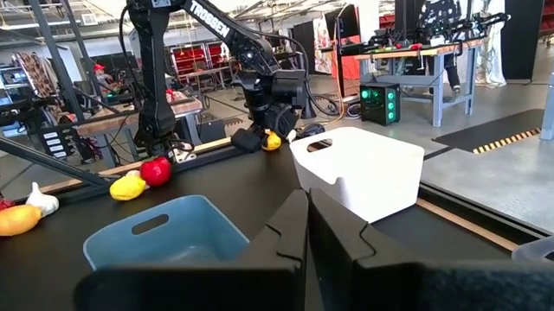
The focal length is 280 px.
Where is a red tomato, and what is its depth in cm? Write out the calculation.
Pixel: (154, 168)
Edge pixels: (142, 177), (170, 166)
Apparent span = sqrt((170 - 142)**2 + (177 - 166)**2) = 30 px
Real span ~ 6.4 cm
Depth = focal length * real span / apparent span = 280 * 6.4 / 30 = 59.7 cm
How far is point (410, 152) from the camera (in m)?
0.41
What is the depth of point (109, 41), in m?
4.10
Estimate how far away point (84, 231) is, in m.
0.50
